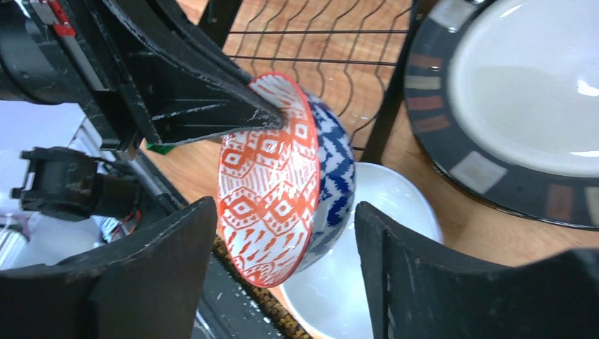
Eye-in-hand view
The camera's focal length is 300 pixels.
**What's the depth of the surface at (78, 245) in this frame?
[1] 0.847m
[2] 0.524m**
2

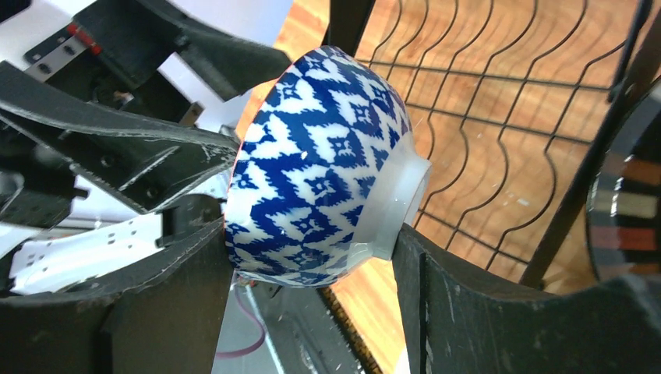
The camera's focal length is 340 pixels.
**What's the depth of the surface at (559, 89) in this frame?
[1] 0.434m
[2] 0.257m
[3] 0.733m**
2

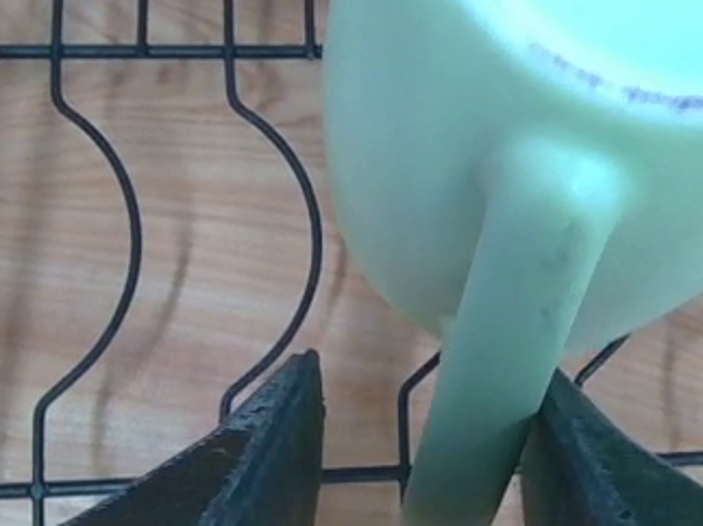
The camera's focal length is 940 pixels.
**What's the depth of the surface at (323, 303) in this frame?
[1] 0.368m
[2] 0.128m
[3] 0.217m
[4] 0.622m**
3

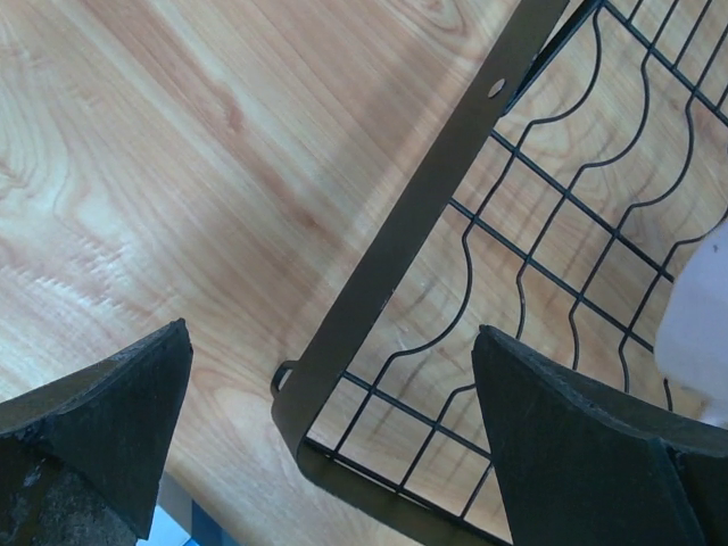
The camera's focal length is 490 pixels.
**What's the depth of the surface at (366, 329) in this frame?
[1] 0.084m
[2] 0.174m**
2

